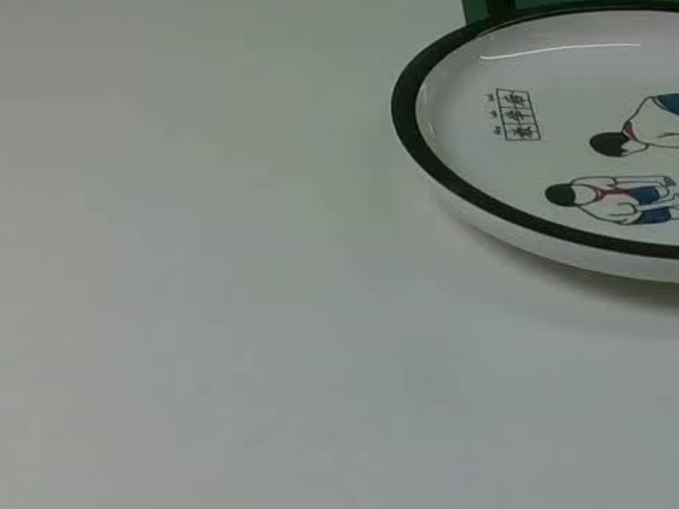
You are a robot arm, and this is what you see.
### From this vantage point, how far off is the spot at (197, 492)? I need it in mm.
320 mm

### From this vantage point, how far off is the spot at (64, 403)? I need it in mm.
351 mm

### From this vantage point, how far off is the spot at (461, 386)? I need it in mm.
350 mm

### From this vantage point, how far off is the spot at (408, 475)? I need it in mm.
321 mm

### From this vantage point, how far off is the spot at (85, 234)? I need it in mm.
420 mm

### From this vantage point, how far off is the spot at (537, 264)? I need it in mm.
399 mm

